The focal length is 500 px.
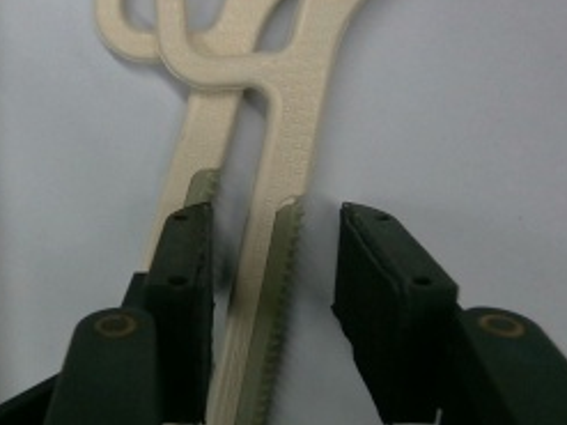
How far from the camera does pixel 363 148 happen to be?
0.111m

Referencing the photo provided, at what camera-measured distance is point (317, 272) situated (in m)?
0.112

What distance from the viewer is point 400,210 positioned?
112 mm

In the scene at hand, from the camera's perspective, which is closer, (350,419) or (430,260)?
(430,260)

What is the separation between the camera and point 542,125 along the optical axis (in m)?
0.113

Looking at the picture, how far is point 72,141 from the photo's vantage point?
0.352ft

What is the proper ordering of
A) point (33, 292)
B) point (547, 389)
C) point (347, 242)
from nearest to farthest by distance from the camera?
1. point (547, 389)
2. point (347, 242)
3. point (33, 292)

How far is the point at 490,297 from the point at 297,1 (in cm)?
7.7

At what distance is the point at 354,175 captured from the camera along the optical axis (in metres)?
0.111

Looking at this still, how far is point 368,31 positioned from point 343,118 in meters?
0.019

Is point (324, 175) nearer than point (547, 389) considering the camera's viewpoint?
No

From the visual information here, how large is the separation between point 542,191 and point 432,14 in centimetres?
4.5

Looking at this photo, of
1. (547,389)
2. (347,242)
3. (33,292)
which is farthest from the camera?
(33,292)

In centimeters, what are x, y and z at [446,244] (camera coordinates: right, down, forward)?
(3.5, 0.7, 11.3)

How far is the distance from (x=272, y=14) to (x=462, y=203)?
5.8 cm

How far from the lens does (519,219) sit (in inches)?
4.48

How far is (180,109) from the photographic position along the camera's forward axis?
10.8 cm

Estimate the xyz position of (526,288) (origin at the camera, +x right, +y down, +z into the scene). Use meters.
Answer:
(0.053, 0.017, 0.114)

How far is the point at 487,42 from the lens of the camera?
0.112 meters

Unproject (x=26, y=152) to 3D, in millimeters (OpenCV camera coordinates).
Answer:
(-58, -13, 107)

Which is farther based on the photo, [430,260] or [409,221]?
[409,221]
